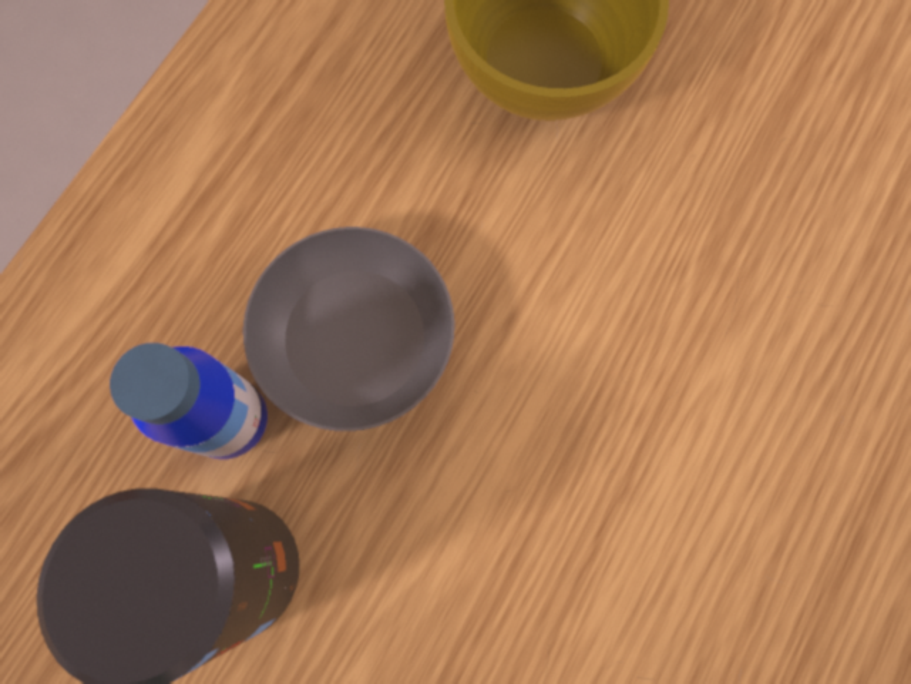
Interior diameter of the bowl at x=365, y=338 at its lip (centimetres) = 10
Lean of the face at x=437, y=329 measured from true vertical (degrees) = 39
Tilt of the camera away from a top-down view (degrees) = 14
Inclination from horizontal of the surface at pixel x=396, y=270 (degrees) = 46
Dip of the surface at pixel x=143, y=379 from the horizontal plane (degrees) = 0
